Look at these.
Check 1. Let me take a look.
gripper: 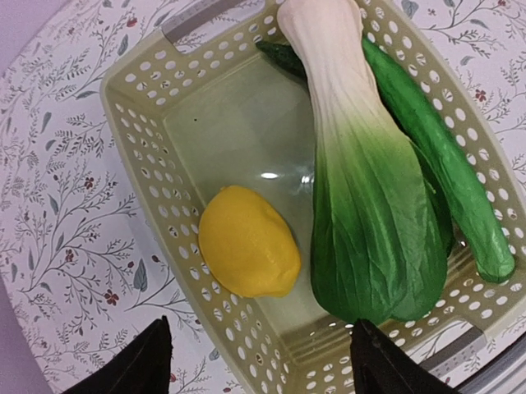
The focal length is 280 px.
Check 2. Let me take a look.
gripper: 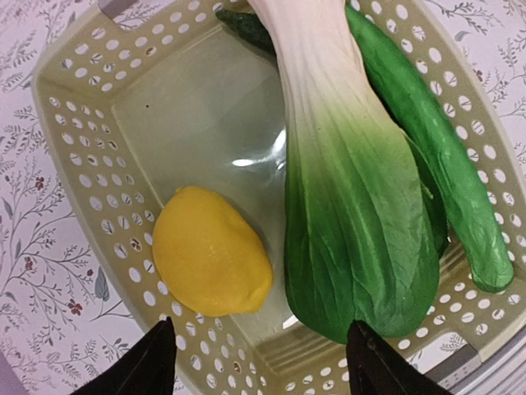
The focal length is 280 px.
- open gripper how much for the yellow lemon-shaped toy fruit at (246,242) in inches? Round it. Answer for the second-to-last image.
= 3
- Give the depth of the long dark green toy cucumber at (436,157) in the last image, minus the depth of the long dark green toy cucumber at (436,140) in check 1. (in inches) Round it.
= -1
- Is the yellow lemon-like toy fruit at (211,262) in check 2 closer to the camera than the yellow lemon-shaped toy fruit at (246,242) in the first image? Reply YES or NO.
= YES.
